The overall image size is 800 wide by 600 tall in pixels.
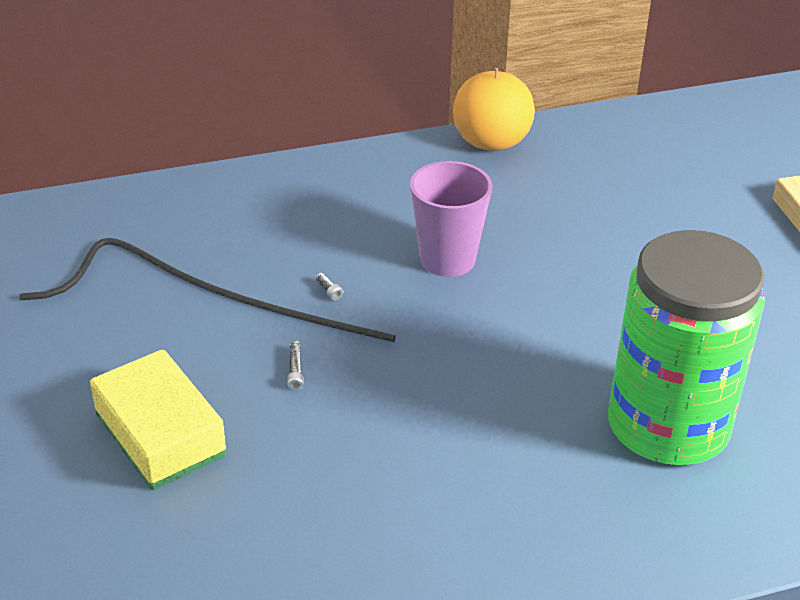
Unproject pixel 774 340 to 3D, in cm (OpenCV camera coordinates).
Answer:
(29.7, 3.2, 102.6)

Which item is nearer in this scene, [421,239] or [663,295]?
[663,295]

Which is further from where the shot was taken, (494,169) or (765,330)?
(494,169)

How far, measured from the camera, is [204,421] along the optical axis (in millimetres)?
899

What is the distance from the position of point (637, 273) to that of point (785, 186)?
35.1cm

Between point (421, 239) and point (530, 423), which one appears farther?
point (421, 239)

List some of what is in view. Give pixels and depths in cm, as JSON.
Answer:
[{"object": "cup", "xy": [449, 225], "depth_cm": 103.8}, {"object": "jar", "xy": [685, 346], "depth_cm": 84.5}]

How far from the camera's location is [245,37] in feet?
10.862

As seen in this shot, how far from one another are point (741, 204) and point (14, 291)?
637 millimetres

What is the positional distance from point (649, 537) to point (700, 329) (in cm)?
14.8

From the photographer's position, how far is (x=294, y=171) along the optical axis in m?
1.198

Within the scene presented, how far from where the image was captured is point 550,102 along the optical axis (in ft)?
8.277

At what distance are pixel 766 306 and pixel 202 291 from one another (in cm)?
46.2

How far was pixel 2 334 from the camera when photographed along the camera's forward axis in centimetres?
102.0

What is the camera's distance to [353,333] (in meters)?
1.026

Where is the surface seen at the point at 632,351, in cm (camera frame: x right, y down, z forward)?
(15.8, 3.5, 88.0)

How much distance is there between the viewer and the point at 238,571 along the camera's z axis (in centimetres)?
84.6

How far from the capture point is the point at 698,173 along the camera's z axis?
3.949ft
